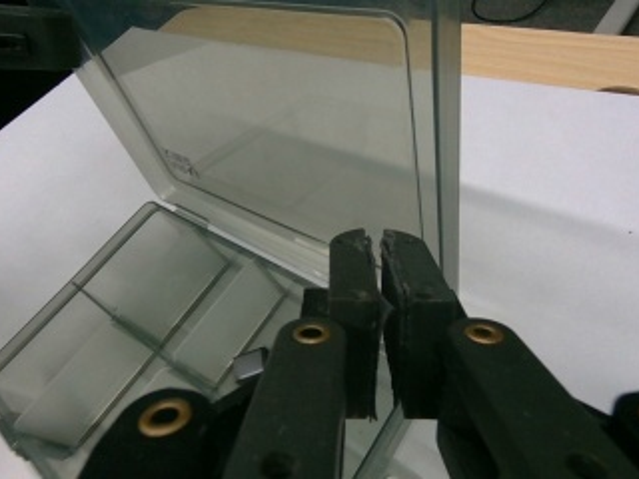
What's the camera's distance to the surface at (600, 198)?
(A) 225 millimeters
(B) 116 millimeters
A
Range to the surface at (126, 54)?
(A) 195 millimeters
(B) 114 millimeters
A
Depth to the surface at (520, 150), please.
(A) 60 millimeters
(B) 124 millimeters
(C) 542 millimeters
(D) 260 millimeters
D
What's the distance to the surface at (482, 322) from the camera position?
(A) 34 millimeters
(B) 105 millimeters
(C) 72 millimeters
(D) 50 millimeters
C
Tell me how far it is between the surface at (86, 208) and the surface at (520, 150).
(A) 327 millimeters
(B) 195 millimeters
A
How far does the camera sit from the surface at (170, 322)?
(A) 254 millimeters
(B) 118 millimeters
A
